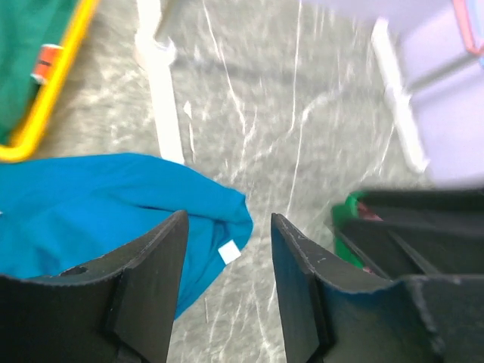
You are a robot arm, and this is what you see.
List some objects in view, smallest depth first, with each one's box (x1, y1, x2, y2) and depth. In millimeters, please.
yellow-framed green container: [0, 0, 100, 163]; 296 mm
blue cloth: [0, 154, 253, 317]; 301 mm
orange and white object: [31, 44, 62, 85]; 322 mm
white plastic strip: [135, 0, 185, 164]; 421 mm
white plastic strip: [371, 18, 429, 173]; 688 mm

